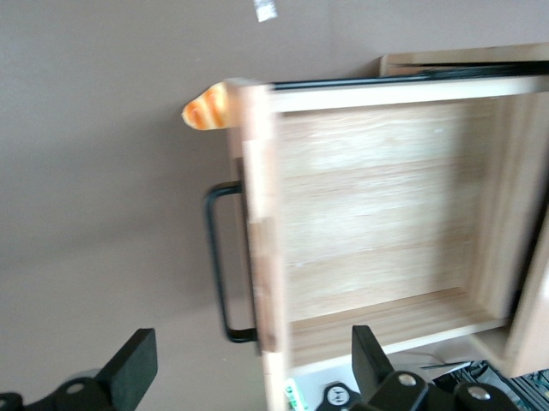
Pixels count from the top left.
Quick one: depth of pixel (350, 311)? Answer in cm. 42.8 cm
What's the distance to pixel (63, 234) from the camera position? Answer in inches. 20.3 in
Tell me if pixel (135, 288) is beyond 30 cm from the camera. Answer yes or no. yes
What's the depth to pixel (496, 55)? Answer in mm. 329 mm
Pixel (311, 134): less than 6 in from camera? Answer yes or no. no
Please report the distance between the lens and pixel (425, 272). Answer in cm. 43.7 cm
